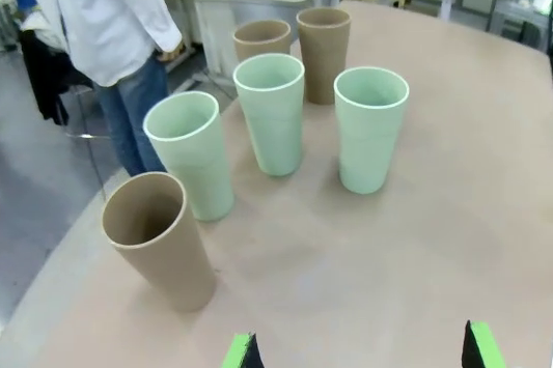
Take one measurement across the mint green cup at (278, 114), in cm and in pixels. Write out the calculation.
Real span ≈ 7.4 cm
Edge pixels: (244, 114), (301, 114)
Apparent span = 301 − 244 = 57 px
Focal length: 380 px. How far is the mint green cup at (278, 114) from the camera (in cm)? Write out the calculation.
Distance from the camera = focal length × real span / apparent span = 380 × 7.4 / 57 = 49.3 cm
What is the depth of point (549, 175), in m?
0.565
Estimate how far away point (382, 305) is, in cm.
43.5
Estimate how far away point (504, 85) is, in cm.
72.0
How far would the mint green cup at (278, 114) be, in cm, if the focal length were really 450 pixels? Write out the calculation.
Distance from the camera = focal length × real span / apparent span = 450 × 7.4 / 57 = 58.4 cm
